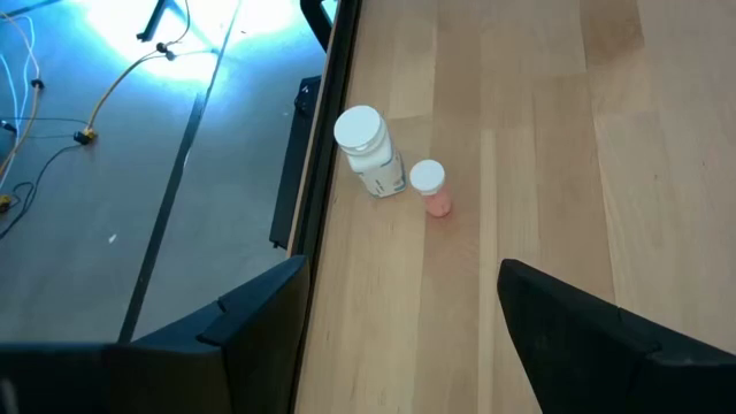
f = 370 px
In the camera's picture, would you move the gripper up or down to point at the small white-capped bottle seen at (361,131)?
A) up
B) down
A) up

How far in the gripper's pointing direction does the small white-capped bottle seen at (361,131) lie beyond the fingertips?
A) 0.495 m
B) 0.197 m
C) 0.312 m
B) 0.197 m

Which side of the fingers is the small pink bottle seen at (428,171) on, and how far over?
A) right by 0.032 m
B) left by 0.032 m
A) right by 0.032 m

